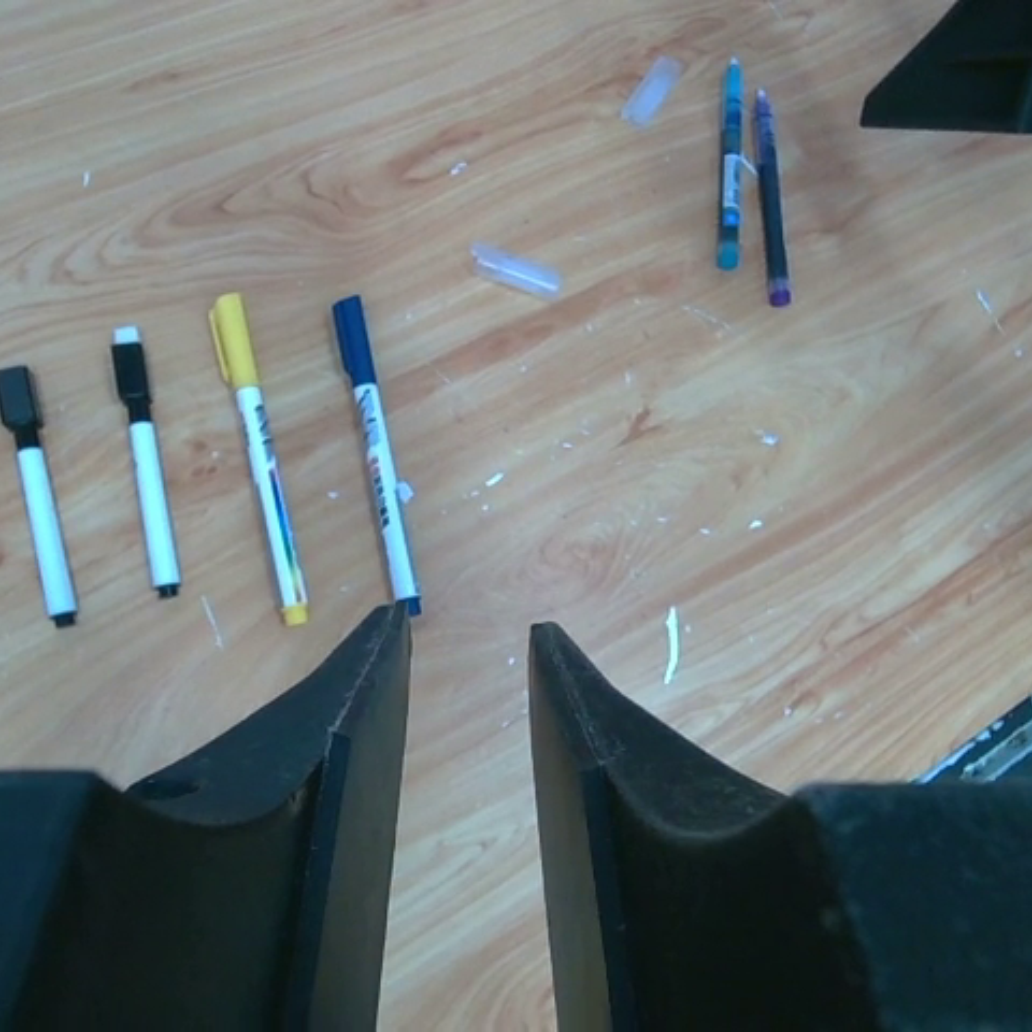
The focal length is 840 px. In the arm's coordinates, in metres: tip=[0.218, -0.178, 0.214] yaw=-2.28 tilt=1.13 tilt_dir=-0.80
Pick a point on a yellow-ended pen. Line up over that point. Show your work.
Yellow-ended pen: pixel (228, 312)
Going straight down, the gripper lands at: (375, 685)
Error right in the image ≈ -0.069 m
Error up in the image ≈ 0.150 m
Image right, in the arm's axes = (cos(yaw), sin(yaw)) = (cos(-2.28), sin(-2.28)) = (-0.651, -0.759)
Image up, in the arm's axes = (-sin(yaw), cos(yaw)) = (0.759, -0.651)
Move = error right · image right + error up · image up = -0.069 · (-0.651, -0.759) + 0.150 · (0.759, -0.651) = (0.159, -0.045) m
Goal = tip + move = (0.218, -0.178) + (0.159, -0.045) = (0.377, -0.223) m
Length of the move = √(0.159² + (-0.045)²) = 0.165 m
Lined up already (within 0.02 m)? 0.165 ≥ 0.02, so no
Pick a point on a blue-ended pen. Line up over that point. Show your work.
Blue-ended pen: pixel (349, 312)
Going straight down, the gripper lands at: (375, 685)
Error right in the image ≈ -0.021 m
Error up in the image ≈ 0.156 m
Image right, in the arm's axes = (cos(yaw), sin(yaw)) = (cos(-2.28), sin(-2.28)) = (-0.651, -0.759)
Image up, in the arm's axes = (-sin(yaw), cos(yaw)) = (0.759, -0.651)
Move = error right · image right + error up · image up = -0.021 · (-0.651, -0.759) + 0.156 · (0.759, -0.651) = (0.132, -0.086) m
Goal = tip + move = (0.218, -0.178) + (0.132, -0.086) = (0.350, -0.264) m
Length of the move = √(0.132² + (-0.086)²) = 0.158 m
Lined up already (within 0.02 m)? 0.158 ≥ 0.02, so no
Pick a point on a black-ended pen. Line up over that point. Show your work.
Black-ended pen: pixel (18, 407)
Going straight down, the gripper lands at: (375, 685)
Error right in the image ≈ -0.146 m
Error up in the image ≈ 0.100 m
Image right, in the arm's axes = (cos(yaw), sin(yaw)) = (cos(-2.28), sin(-2.28)) = (-0.651, -0.759)
Image up, in the arm's axes = (-sin(yaw), cos(yaw)) = (0.759, -0.651)
Move = error right · image right + error up · image up = -0.146 · (-0.651, -0.759) + 0.100 · (0.759, -0.651) = (0.171, 0.046) m
Goal = tip + move = (0.218, -0.178) + (0.171, 0.046) = (0.389, -0.132) m
Length of the move = √(0.171² + 0.046²) = 0.177 m
Lined up already (within 0.02 m)? 0.177 ≥ 0.02, so no
